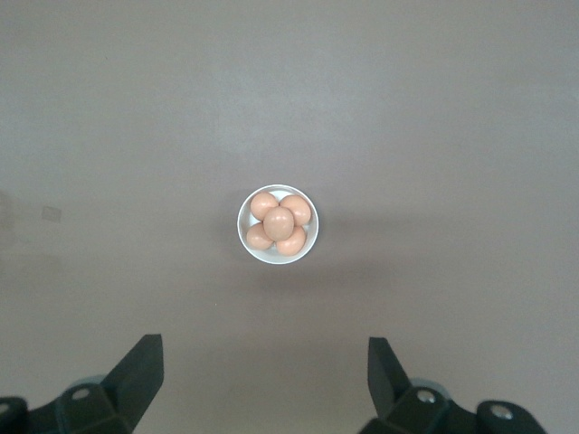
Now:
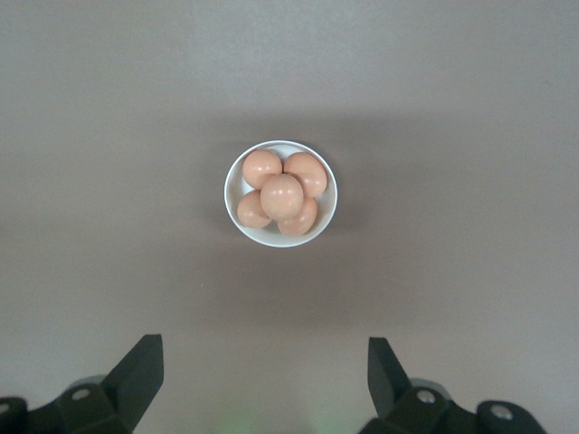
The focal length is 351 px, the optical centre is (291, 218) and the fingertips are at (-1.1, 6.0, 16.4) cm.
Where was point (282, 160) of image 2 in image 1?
[279, 200]
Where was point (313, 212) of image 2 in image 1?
[302, 237]
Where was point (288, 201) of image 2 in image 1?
[283, 224]
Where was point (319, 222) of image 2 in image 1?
[306, 245]
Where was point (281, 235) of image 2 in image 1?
[278, 255]
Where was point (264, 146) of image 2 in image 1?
[266, 189]
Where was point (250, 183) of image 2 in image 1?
[255, 216]
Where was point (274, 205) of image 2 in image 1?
[273, 228]
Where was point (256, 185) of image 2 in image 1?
[260, 217]
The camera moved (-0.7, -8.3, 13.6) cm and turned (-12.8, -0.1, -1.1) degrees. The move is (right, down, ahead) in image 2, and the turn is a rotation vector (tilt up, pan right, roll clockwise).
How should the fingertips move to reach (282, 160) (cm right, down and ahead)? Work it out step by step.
Match in image 1: (279, 200)
Lens distortion: small
Without the rotation = (279, 200) rotated by (12.8, 0.1, 1.1) degrees = (280, 119)
Disparity in y = 119 − 160 = -41 px
Pixels from centre = 119 − 218 = -99 px
Depth = (focal length × move down − pixels from centre × move ahead) / disparity = (351 × (-8.3) − (-99) × 13.6) / (-41) = (-2913.3 − (-1346.4)) / (-41) = -1566.9 / (-41) = 38.2 cm
Right of the camera = (x − centre x) × depth / focal length = (282 − 291) × 38.2 / 351 = -1.0 cm
Down from the camera = (y − centre y) × depth / focal length = (160 − 218) × 38.2 / 351 = -6.3 cm
Offset = (right, down, depth) − fingertips = (-1.0, -6.3, 38.2) − (-1.1, 6.0, 16.4) = (0.1, -12.3, 21.8) cm
Is that point where the fingertips would close? no
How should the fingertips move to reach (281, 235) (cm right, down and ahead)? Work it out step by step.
Match in image 1: (278, 255)
Lens distortion: small
Without the rotation = (278, 255) rotated by (12.8, 0.1, 1.1) degrees = (279, 176)
Disparity in y = 176 − 235 = -59 px
Pixels from centre = 176 − 218 = -42 px
Depth = (focal length × move down − pixels from centre × move ahead) / disparity = (351 × (-8.3) − (-42) × 13.6) / (-59) = (-2913.3 − (-571.2)) / (-59) = -2342.1 / (-59) = 39.7 cm
Right of the camera = (x − centre x) × depth / focal length = (281 − 291) × 39.7 / 351 = -1.1 cm
Down from the camera = (y − centre y) × depth / focal length = (235 − 218) × 39.7 / 351 = 1.9 cm
Offset = (right, down, depth) − fingertips = (-1.1, 1.9, 39.7) − (-1.1, 6.0, 16.4) = (0.0, -4.1, 23.3) cm
Is that point where the fingertips would close? no
